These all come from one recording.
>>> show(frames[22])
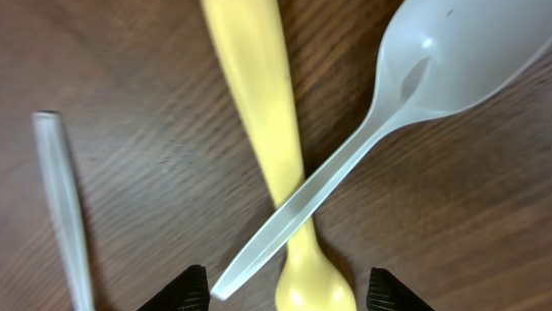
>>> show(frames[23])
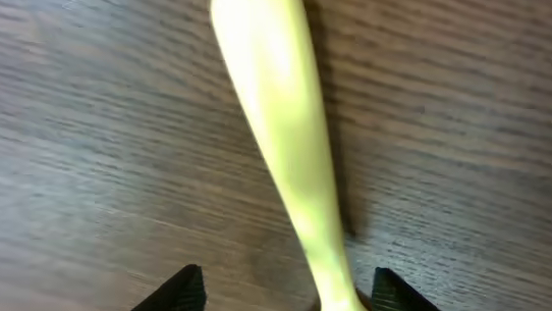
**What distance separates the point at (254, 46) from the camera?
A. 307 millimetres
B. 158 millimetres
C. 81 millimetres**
C

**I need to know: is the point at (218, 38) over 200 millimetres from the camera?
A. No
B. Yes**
A

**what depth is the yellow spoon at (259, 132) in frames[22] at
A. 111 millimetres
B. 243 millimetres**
A

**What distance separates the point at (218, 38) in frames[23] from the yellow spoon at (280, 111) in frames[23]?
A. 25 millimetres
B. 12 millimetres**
A

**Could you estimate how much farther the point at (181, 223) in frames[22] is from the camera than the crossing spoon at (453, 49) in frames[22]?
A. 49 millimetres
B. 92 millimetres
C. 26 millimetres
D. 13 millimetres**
A

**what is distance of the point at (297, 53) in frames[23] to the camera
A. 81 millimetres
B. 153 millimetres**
A

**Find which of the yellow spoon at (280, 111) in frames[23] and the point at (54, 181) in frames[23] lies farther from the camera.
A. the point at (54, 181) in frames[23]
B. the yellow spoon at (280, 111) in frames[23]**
A

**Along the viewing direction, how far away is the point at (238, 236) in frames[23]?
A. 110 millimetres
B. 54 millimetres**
A

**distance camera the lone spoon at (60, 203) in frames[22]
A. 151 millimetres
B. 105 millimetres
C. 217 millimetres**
A

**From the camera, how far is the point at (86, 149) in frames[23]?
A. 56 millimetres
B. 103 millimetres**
B

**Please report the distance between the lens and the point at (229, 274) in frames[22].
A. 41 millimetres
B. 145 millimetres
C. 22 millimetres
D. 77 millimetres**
B

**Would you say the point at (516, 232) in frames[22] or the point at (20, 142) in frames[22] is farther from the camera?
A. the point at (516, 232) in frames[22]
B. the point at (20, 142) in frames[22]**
B

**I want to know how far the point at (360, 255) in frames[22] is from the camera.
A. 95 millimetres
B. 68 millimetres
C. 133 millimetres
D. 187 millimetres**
C

